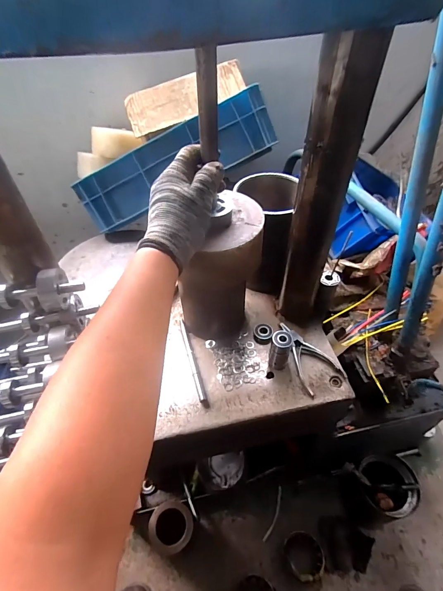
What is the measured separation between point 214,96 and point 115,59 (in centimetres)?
57.2

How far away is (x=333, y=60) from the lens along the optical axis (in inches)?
12.48

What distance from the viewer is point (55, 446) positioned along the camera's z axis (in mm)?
196

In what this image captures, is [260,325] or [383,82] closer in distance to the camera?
[260,325]

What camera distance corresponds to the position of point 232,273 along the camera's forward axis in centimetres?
43.7

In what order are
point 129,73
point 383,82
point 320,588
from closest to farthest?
point 320,588, point 129,73, point 383,82

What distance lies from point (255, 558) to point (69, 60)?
3.853ft

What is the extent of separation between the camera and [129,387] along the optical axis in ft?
0.807

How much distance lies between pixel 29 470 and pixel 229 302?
0.347 meters

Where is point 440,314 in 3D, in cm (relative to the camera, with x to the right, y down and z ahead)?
(69.4, 5.9, 103.0)

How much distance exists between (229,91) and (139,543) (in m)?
1.003

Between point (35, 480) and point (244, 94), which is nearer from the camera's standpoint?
point (35, 480)

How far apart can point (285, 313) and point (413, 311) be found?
0.211 metres

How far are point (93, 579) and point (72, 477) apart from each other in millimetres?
57

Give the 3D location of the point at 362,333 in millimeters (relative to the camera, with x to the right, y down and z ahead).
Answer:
(283, 76, 655)

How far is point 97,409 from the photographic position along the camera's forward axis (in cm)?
22.0

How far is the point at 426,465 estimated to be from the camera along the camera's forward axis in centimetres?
81.7

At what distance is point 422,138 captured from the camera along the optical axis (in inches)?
17.76

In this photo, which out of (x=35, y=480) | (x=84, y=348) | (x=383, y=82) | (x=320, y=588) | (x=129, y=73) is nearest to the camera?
(x=35, y=480)

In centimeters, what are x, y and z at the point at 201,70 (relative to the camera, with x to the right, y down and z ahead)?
(-2.0, -22.0, 31.9)

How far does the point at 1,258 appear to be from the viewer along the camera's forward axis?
384mm

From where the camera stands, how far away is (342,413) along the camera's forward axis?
57.7 cm
